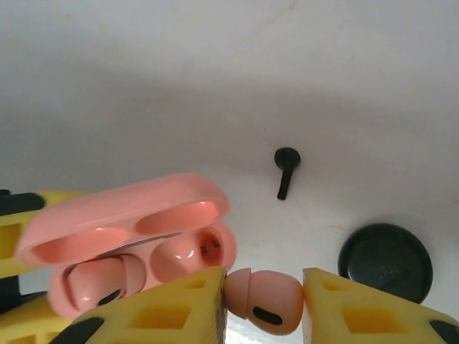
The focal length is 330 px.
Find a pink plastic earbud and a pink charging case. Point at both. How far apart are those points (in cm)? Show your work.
Pink plastic earbud: at (265, 297), depth ≈ 8.4 cm
Pink charging case: at (118, 242), depth ≈ 10.0 cm
Gap across the image ≈ 4.5 cm
Depth gap = 10.0 − 8.4 = 1.6 cm
Total distance = √(gap across the image² + depth gap²) = √(4.5² + 1.6²) = 4.8 cm
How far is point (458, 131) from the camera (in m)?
0.19
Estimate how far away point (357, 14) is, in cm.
21.5
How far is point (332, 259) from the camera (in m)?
0.20
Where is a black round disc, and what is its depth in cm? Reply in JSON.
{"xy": [381, 256], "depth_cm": 17.7}
